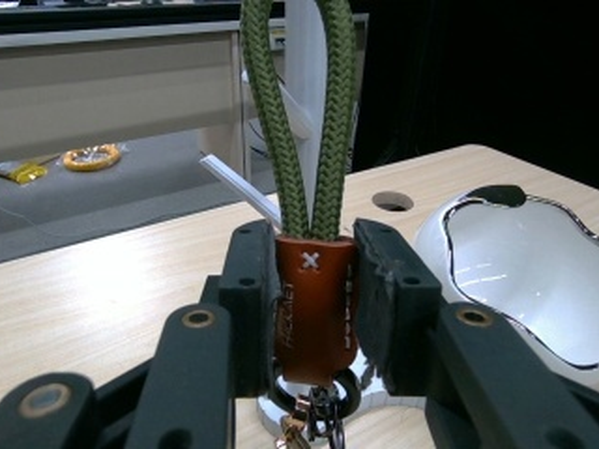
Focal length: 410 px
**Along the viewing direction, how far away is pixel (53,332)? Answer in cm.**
That's 30.9 cm.

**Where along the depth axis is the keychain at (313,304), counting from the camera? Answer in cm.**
9.5 cm.

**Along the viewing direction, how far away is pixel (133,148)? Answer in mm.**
Its depth is about 2288 mm.

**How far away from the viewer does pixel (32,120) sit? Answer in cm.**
About 132.1 cm from the camera.

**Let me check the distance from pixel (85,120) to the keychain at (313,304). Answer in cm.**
156.7 cm

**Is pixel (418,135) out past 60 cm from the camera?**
Yes.

